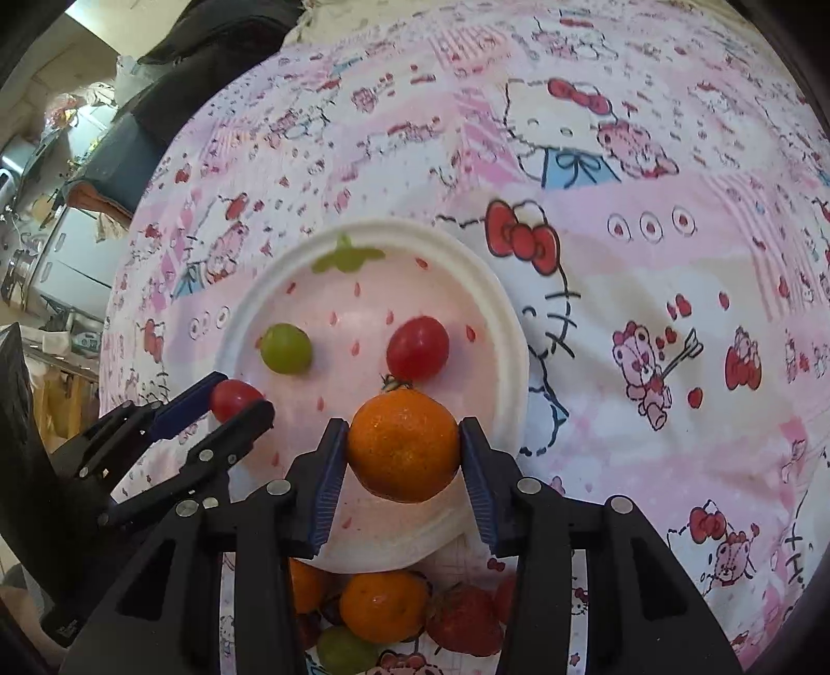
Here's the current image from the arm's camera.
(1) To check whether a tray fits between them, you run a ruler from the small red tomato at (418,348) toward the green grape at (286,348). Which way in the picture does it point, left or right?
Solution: left
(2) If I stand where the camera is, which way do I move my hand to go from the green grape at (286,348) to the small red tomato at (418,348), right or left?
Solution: right
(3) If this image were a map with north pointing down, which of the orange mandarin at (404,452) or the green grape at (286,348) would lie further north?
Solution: the orange mandarin
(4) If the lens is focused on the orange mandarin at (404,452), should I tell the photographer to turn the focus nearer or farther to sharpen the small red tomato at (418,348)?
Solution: farther
